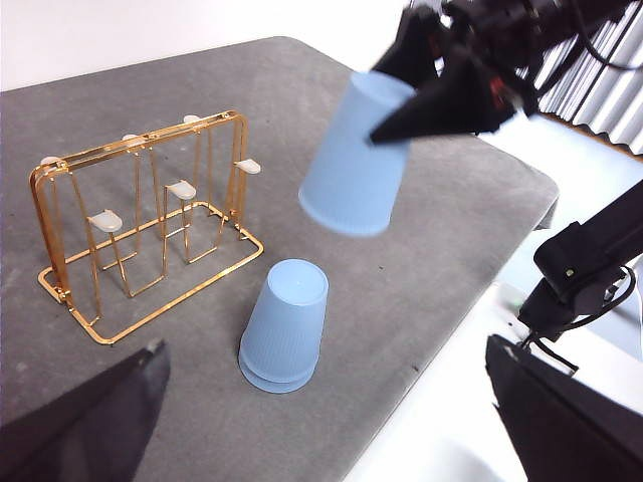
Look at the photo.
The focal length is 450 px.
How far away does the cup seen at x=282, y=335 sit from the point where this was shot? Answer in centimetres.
Around 42.4 cm.

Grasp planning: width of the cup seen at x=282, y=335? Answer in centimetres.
roughly 6.9 cm

